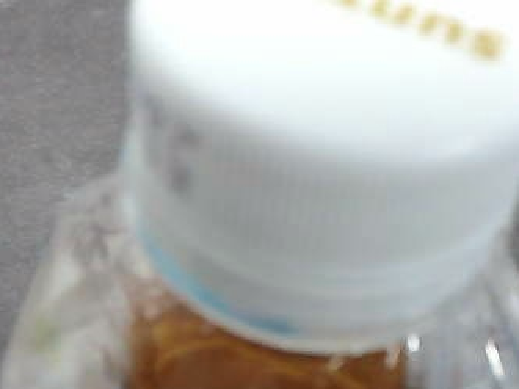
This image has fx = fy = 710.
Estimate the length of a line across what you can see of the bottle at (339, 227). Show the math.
Physical size ≈ 19.2 cm
Endpoints: (58, 217), (505, 234)
Size in pixels = √((505 − 58)² + (234 − 217)²) = 447 px
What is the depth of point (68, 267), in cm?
28.3
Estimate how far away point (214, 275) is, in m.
0.29
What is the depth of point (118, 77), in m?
0.35
